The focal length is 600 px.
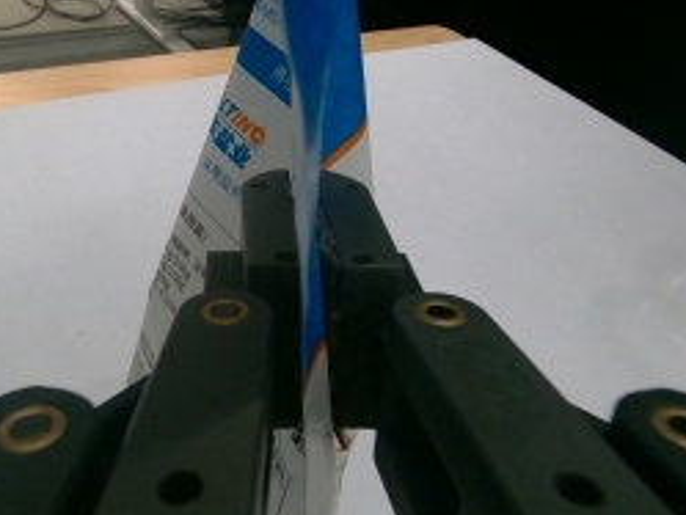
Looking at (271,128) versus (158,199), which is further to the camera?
(158,199)

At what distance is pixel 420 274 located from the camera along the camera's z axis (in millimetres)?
321

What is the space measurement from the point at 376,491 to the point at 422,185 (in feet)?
0.702

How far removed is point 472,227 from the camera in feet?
1.215

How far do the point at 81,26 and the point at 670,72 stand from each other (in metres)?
1.610

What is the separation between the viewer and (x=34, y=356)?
0.208 m

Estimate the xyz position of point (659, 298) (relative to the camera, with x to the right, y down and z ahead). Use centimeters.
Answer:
(18.5, 2.4, 38.2)

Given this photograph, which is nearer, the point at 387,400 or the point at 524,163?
the point at 387,400

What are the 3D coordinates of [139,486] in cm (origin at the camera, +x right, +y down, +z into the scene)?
(-1.7, 1.9, 4.9)

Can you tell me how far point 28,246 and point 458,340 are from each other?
22.7 centimetres

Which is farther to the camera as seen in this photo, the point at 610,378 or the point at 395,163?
the point at 395,163

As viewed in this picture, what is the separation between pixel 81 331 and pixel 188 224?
0.117 meters

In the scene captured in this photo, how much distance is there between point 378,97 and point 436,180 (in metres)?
0.101

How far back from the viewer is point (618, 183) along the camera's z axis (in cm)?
48.4

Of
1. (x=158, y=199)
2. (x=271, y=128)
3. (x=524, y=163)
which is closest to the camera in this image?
(x=271, y=128)

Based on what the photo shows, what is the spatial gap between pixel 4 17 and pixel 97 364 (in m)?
1.876

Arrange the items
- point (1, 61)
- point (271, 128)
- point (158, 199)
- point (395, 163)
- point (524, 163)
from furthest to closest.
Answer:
1. point (1, 61)
2. point (524, 163)
3. point (395, 163)
4. point (158, 199)
5. point (271, 128)

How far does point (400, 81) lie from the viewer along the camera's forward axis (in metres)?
0.497

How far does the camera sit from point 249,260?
0.275ft

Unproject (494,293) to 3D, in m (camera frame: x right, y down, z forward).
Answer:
(0.079, 0.019, 0.332)

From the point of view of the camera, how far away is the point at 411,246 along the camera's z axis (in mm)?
336

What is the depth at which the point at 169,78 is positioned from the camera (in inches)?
16.76

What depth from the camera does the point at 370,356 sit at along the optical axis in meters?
0.085
